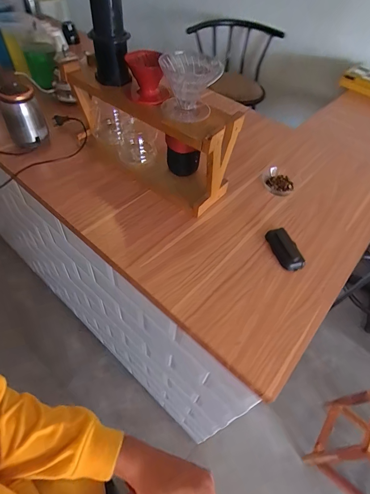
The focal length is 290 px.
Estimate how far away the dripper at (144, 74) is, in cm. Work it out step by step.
Edges: (141, 49), (152, 104)
Real size ≈ 11.6 cm
Apparent size = sqrt((152 - 141)^2 + (104 - 49)^2) = 56 px
Depth = focal length * real size / apparent size = 290 * 11.6 / 56 = 60.1 cm
